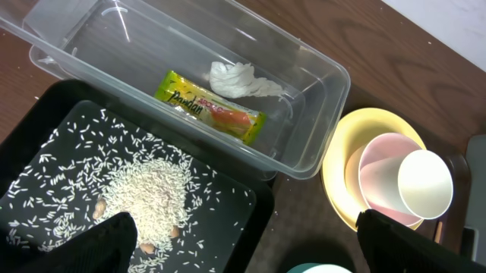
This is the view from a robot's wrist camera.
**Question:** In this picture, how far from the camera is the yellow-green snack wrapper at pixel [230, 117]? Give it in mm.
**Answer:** Approx. 309 millimeters.

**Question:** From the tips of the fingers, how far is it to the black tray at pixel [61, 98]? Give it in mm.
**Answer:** Approx. 281 millimeters.

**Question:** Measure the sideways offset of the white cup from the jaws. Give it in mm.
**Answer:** 182 millimeters right.

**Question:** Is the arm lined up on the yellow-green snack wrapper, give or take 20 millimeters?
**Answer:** No.

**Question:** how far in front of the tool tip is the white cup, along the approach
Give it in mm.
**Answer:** Approx. 154 millimeters.

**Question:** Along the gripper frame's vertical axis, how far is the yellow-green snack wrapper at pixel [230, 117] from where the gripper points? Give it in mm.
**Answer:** 43 millimeters down.

